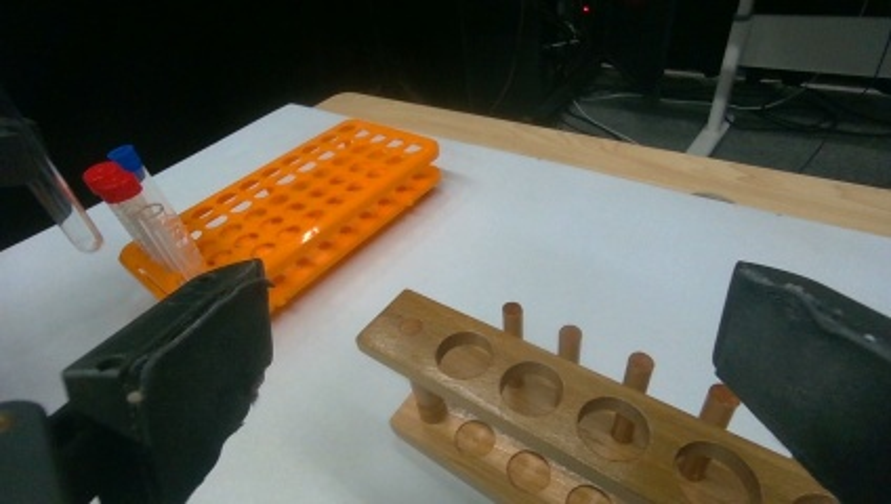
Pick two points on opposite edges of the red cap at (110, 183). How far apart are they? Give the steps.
Actual size ≈ 2.0 cm
Opposite edges: (99, 195), (124, 170)
Size in the image = √((124 − 99)² + (195 − 170)²) = 35 px
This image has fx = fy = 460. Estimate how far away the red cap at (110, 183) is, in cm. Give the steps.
Depth = focal length × actual size ÷ size in the image = 460 × 2.0 ÷ 35 = 26.3 cm
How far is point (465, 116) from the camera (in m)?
0.588
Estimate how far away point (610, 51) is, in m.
1.917
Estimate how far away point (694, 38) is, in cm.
186.5
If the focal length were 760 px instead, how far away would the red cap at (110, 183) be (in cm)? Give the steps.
Depth = focal length × actual size ÷ size in the image = 760 × 2.0 ÷ 35 = 43.4 cm
